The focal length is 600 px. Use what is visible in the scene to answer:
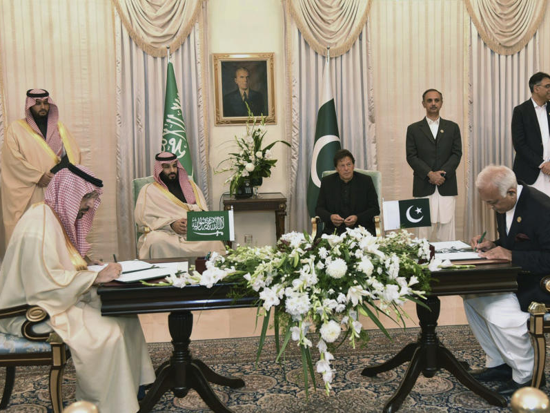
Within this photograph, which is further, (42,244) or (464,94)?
(464,94)

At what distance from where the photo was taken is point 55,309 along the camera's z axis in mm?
2847

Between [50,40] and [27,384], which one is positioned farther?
[50,40]

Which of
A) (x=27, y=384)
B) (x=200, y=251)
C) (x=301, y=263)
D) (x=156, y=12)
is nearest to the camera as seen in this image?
(x=301, y=263)

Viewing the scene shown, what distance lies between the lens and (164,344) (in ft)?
14.1

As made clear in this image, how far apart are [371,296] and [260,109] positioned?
4.92m

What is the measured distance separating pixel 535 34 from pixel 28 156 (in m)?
5.84

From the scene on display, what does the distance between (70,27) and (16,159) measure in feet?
5.74

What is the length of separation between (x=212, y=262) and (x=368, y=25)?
4957 mm

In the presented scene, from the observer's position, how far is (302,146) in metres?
7.07

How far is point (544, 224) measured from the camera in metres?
3.10

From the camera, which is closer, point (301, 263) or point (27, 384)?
point (301, 263)

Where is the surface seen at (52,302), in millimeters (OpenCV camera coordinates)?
(-1036, 445, 2844)

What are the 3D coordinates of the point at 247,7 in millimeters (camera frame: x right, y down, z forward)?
(-318, -2303, 6993)

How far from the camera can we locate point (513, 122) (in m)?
6.17

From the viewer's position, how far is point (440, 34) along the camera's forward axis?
7.09 meters

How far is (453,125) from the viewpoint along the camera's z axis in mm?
6067

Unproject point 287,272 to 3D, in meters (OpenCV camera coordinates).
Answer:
(0.05, 0.27, 2.46)

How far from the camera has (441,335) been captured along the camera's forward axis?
423 centimetres

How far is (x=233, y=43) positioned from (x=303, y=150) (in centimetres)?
149

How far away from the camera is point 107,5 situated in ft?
22.3

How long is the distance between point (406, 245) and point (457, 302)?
260cm

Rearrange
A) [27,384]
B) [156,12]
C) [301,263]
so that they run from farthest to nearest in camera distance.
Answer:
[156,12] → [27,384] → [301,263]
